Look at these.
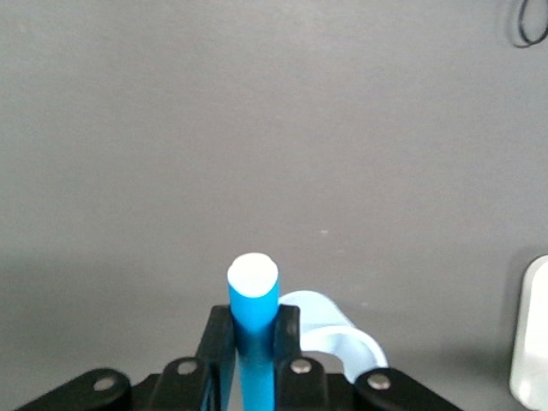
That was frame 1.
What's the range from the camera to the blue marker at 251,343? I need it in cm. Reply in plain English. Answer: The blue marker at 251,343 is at a depth of 15.2 centimeters.
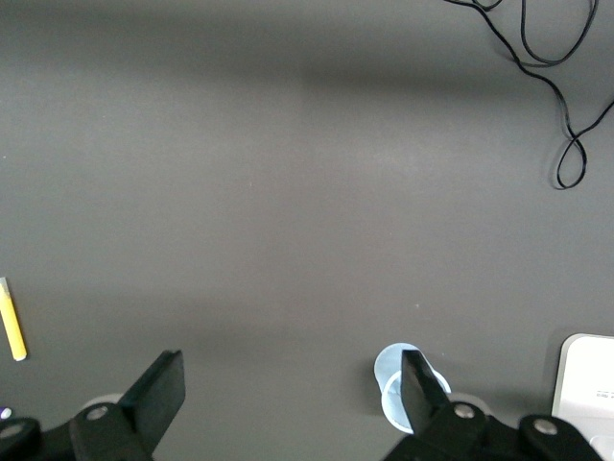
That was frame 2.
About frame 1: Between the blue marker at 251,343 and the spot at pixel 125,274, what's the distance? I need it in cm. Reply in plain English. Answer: The distance separating the blue marker at 251,343 and the spot at pixel 125,274 is roughly 28.9 centimeters.
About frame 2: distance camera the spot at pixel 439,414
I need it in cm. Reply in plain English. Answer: The z-distance from the camera to the spot at pixel 439,414 is 10.6 centimeters.
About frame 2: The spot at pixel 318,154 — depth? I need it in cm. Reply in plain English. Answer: Along the camera's viewing axis, the spot at pixel 318,154 is 54.3 centimeters out.
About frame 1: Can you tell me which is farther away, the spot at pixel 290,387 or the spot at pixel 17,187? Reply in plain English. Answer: In terms of distance to the camera, between the spot at pixel 290,387 and the spot at pixel 17,187 the larger belongs to the spot at pixel 17,187.
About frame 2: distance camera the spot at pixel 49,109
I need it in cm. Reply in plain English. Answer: From the lens, the spot at pixel 49,109 is about 54.5 centimeters away.
